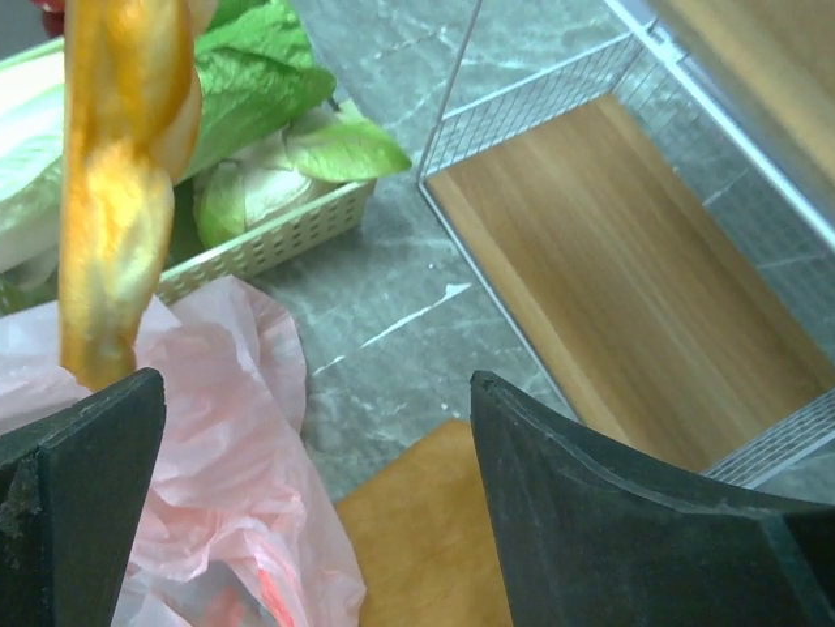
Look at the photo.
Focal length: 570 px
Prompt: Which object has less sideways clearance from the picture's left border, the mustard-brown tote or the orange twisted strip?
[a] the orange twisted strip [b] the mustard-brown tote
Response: [a]

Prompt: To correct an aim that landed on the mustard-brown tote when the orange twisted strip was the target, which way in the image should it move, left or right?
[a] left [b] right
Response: [a]

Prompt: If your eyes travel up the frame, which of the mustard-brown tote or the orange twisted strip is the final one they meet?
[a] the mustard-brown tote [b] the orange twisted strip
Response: [b]

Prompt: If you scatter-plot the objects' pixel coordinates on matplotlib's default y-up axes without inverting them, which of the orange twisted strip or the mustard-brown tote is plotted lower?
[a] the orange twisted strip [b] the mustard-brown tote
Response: [a]

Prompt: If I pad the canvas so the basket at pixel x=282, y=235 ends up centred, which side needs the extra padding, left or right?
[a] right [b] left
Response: [b]

